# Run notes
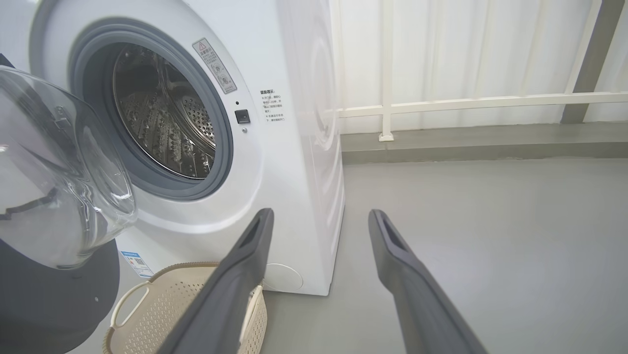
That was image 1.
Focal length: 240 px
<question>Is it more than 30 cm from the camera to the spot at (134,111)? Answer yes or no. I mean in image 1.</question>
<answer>Yes</answer>
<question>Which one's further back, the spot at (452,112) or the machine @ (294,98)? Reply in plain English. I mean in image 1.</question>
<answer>Ranking the spot at (452,112) and the machine @ (294,98) by depth, the farther comes out as the spot at (452,112).</answer>
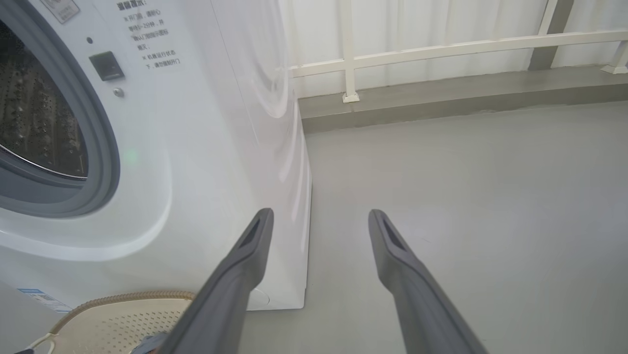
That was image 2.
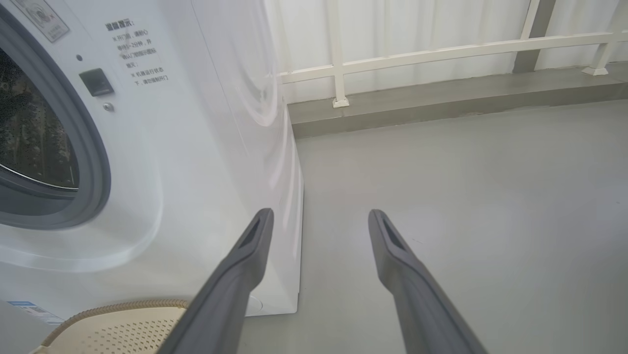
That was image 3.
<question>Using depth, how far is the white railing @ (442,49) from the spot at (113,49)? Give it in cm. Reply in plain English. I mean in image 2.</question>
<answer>The segment joining the white railing @ (442,49) and the spot at (113,49) has a length of 98.9 cm.</answer>
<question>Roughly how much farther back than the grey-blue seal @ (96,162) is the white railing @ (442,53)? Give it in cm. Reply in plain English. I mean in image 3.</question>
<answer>The white railing @ (442,53) is farther from the camera than the grey-blue seal @ (96,162) by 63.7 cm.</answer>
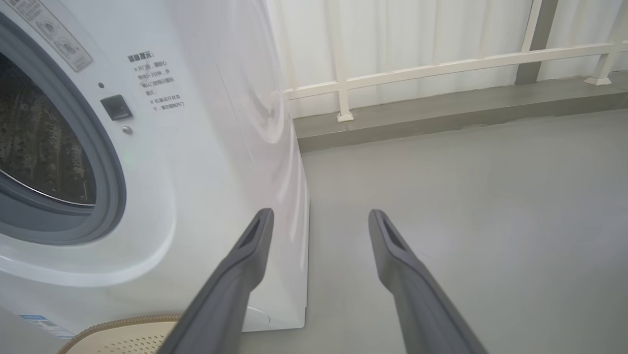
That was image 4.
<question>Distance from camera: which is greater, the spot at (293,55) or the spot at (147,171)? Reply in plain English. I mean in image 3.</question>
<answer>Between the spot at (293,55) and the spot at (147,171), the object deeper in the scene is the spot at (293,55).</answer>
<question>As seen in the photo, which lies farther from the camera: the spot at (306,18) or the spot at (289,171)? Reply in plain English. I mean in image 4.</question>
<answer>Ranking the spot at (306,18) and the spot at (289,171) by depth, the farther comes out as the spot at (306,18).</answer>
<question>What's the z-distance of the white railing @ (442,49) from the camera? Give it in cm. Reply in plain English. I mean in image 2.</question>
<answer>The white railing @ (442,49) lies at roughly 86.3 cm from the camera.</answer>
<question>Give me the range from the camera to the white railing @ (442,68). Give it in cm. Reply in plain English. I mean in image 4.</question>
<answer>The white railing @ (442,68) appears at a camera distance of 91.1 cm.</answer>
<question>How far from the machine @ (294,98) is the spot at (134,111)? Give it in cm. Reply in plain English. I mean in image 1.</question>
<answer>The estimated distance from the machine @ (294,98) to the spot at (134,111) is 47.3 cm.</answer>
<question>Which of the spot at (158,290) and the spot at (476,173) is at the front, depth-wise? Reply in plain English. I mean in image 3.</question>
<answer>Depth-wise, of the spot at (158,290) and the spot at (476,173), the nearer is the spot at (158,290).</answer>
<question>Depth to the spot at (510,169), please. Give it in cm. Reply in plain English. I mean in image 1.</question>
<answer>The distance from the camera to the spot at (510,169) is 91.2 cm.</answer>
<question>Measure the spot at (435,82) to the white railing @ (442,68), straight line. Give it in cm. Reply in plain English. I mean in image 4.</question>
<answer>The spot at (435,82) and the white railing @ (442,68) are 15.6 cm apart.</answer>
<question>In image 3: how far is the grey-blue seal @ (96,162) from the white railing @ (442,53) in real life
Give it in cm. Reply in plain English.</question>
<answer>The vector from the white railing @ (442,53) to the grey-blue seal @ (96,162) has a length of 105.3 cm.</answer>
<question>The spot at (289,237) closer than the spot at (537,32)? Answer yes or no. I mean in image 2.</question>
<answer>Yes</answer>
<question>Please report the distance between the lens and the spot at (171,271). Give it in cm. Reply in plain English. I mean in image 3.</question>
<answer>The spot at (171,271) lies at roughly 34.6 cm from the camera.</answer>
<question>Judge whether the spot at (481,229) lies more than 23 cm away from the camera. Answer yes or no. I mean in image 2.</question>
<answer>Yes</answer>
